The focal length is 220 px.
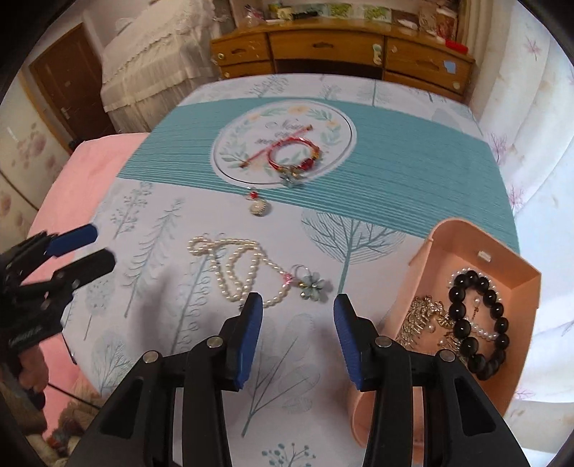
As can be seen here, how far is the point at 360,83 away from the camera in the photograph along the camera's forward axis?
336mm

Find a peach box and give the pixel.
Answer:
(517,272)

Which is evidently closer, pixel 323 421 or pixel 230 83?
pixel 323 421

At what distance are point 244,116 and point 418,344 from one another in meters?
0.386

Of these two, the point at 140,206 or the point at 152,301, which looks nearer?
the point at 152,301

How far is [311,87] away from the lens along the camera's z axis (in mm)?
339

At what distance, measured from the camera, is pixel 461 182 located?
0.683 ft

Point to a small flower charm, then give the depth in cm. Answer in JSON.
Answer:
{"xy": [312, 285], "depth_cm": 18.2}

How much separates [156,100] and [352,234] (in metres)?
1.616

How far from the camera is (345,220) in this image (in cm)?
20.5

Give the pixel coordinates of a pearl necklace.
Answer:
(236, 269)

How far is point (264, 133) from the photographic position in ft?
0.926

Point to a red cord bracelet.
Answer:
(292, 156)

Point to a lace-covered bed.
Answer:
(150, 54)

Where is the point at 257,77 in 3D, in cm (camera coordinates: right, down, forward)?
(-9.3, -39.9, 40.1)

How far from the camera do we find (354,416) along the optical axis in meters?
0.095

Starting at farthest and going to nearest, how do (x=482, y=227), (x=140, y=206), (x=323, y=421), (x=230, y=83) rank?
(x=230, y=83) > (x=140, y=206) > (x=482, y=227) > (x=323, y=421)

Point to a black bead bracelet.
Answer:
(477, 319)

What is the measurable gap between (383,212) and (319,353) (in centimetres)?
14.3

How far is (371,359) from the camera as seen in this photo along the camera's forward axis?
72 millimetres

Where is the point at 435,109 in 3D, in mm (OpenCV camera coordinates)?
(252, -248, 281)

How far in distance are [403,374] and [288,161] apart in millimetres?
244

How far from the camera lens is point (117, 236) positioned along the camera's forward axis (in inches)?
9.60
